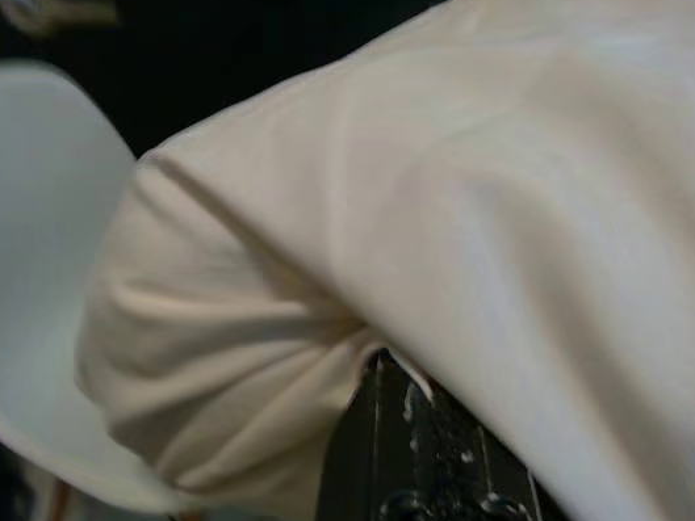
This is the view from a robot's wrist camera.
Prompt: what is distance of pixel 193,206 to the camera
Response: Along the camera's viewing axis, pixel 193,206 is 130 millimeters out.

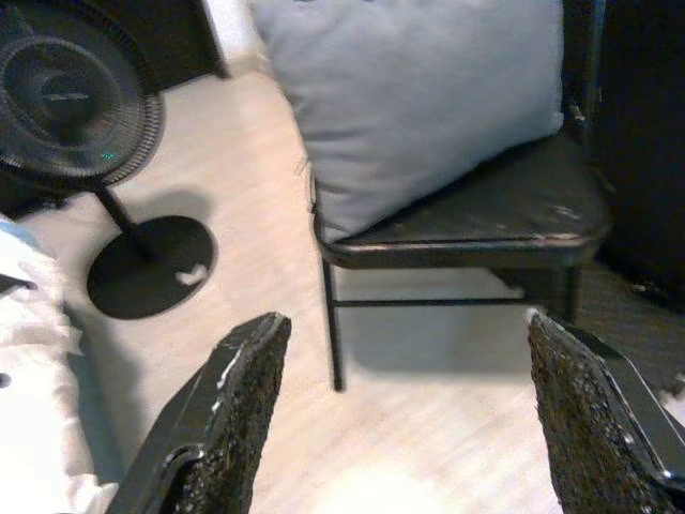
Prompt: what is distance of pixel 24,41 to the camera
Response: Along the camera's viewing axis, pixel 24,41 is 648 millimeters out.

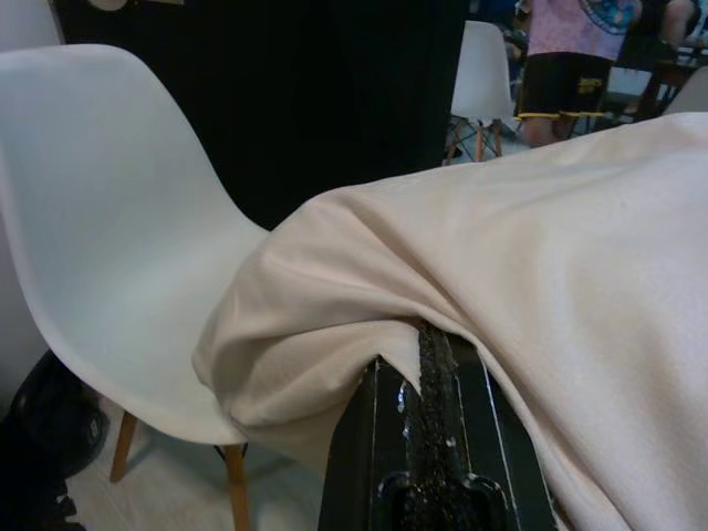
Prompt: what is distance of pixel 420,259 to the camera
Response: Along the camera's viewing axis, pixel 420,259 is 113 millimeters out.

